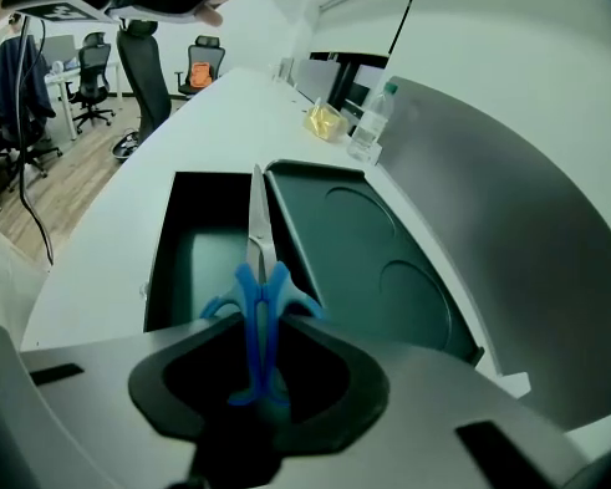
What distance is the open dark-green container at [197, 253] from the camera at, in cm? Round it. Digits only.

17

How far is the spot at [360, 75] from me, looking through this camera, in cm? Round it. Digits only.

142

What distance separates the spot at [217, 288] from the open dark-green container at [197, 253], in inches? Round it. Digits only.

2

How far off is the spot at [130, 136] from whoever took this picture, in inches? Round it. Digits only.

39

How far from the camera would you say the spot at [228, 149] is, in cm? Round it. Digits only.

32

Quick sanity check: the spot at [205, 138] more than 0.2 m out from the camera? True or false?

True.

